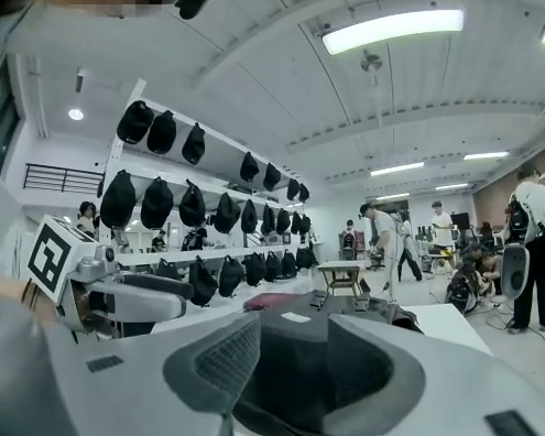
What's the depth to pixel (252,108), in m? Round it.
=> 2.21 meters
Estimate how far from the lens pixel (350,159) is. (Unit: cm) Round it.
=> 363 centimeters
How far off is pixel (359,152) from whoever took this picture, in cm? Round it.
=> 330 centimeters
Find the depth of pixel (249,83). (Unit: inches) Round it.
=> 70 inches
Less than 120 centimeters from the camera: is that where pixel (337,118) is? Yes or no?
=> No
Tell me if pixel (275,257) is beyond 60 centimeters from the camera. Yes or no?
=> Yes
